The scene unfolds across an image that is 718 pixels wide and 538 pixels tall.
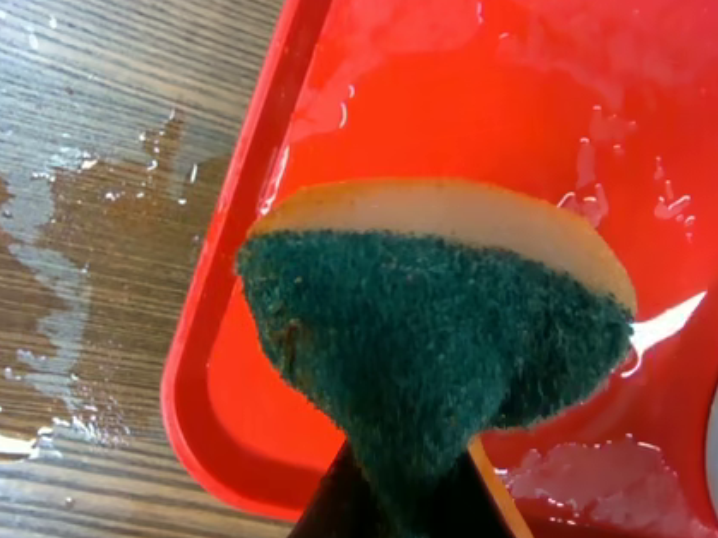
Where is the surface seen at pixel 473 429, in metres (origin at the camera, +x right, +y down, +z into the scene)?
(0.016, 0.022, 0.076)

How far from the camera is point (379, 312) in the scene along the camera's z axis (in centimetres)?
7.5

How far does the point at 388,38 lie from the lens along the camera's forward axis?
0.197 meters

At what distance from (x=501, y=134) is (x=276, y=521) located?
17.7 centimetres

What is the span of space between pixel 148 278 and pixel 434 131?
0.379ft

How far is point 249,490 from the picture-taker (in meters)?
0.207

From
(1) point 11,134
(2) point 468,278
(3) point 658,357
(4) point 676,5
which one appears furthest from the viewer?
(3) point 658,357

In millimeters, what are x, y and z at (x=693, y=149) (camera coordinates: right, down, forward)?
(141, -50, 221)

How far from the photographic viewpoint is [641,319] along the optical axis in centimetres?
23.3

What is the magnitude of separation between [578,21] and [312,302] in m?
0.186

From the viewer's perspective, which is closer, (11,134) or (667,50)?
(11,134)

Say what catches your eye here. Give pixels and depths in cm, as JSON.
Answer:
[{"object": "green-and-yellow sponge", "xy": [432, 317], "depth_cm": 7.4}]

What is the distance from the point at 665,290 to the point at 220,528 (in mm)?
209

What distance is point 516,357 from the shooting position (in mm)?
77

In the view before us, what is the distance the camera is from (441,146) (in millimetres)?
207

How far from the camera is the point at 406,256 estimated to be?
2.95 inches

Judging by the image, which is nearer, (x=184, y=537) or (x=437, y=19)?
(x=437, y=19)

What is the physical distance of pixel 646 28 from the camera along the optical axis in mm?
209
